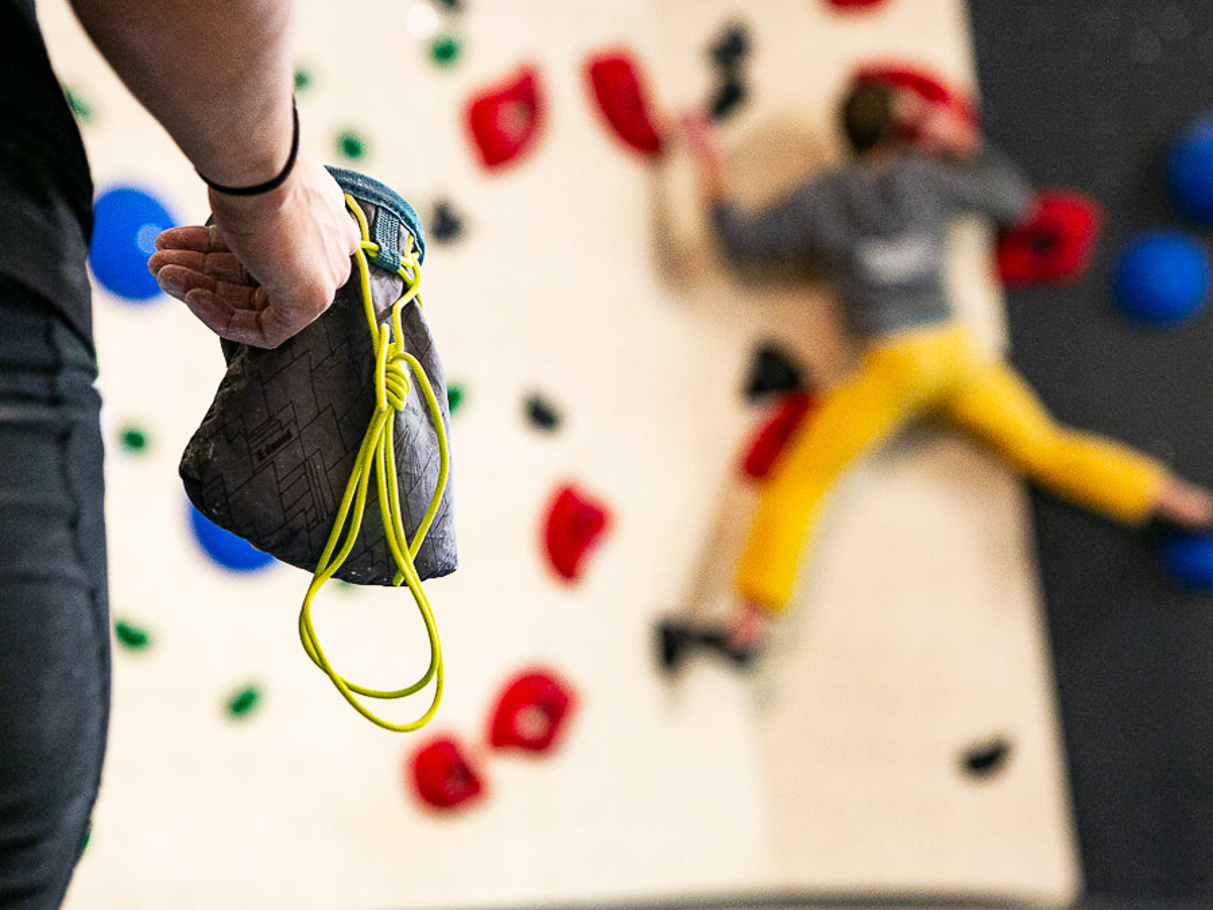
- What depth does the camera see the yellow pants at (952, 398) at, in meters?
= 4.47
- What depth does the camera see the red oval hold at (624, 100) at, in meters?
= 4.52
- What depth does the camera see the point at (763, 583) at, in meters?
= 4.42
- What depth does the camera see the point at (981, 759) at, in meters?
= 4.51
